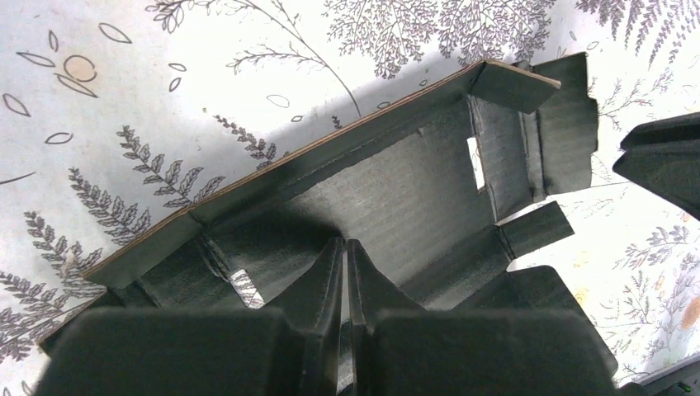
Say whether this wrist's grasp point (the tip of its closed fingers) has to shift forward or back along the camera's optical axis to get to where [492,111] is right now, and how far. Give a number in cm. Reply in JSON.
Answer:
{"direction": "forward", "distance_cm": 2.0}

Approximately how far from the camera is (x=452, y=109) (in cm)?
16.0

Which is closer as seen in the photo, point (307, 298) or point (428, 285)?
point (307, 298)

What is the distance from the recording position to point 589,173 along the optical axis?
17.9 centimetres

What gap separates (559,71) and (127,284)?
194mm

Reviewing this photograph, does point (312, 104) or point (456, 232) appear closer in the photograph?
point (312, 104)

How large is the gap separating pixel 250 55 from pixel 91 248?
83 mm

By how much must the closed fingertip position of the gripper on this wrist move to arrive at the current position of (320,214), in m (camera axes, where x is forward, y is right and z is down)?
(-0.004, -0.011, -0.014)

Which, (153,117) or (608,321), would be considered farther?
(608,321)

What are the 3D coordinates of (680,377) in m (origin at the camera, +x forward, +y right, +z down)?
(0.386, 0.360, 0.192)

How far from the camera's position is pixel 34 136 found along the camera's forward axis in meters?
0.101

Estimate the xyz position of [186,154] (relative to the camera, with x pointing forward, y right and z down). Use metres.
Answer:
(0.120, -0.056, -0.016)

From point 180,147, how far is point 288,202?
0.140 feet

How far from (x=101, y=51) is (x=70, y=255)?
0.212 feet

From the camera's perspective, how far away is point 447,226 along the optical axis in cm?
17.8

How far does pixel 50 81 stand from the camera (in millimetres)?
99

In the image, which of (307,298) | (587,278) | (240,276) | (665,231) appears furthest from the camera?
(665,231)

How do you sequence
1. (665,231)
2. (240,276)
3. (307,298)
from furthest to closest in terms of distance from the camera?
1. (665,231)
2. (240,276)
3. (307,298)

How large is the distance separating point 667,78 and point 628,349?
239 mm

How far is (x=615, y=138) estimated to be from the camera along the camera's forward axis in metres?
0.222

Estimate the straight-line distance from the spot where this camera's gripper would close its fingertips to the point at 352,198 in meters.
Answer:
0.020

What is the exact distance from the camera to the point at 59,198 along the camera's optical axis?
0.108 meters

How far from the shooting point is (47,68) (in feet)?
0.322

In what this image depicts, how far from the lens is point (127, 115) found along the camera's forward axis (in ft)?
0.359

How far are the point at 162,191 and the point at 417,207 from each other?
0.349ft

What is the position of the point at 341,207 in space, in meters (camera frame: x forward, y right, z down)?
(0.149, -0.004, 0.002)

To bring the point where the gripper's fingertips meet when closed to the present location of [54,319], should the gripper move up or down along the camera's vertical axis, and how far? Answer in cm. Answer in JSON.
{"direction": "down", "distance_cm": 2.0}
